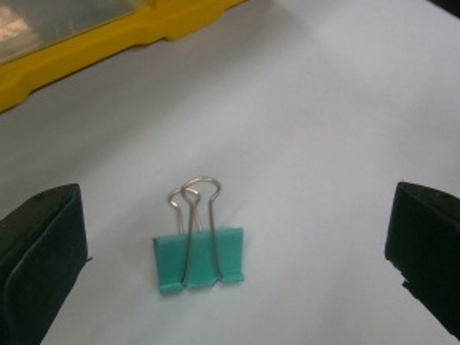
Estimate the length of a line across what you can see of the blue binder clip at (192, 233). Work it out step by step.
Real span ≈ 3.9 cm
Edge pixels: (154, 238), (235, 228)
Span in the image = √((235 - 154)² + (238 - 228)²) = 82 px
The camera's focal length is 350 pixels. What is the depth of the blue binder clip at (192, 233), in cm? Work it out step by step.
Distance from the camera = focal length × real span / span in the image = 350 × 3.9 / 82 = 16.6 cm
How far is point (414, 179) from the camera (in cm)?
23.4
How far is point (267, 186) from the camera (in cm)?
20.8
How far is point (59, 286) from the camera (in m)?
0.078
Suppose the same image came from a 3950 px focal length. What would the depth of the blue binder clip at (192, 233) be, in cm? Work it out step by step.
Distance from the camera = focal length × real span / span in the image = 3950 × 3.9 / 82 = 187.9 cm
